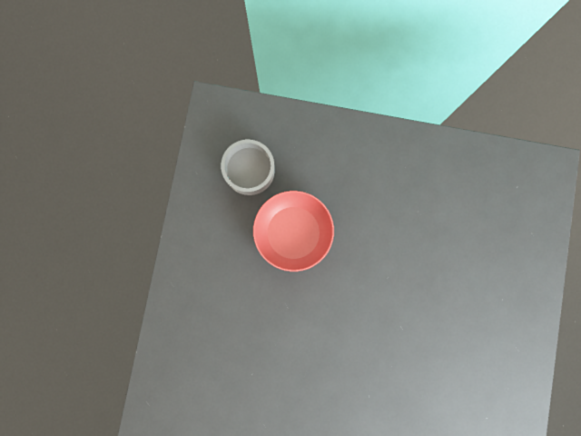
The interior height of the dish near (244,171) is 2.5 cm.
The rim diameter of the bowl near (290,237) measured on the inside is 10.7 cm.
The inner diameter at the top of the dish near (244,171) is 6.5 cm.
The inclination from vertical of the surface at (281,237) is 90°.
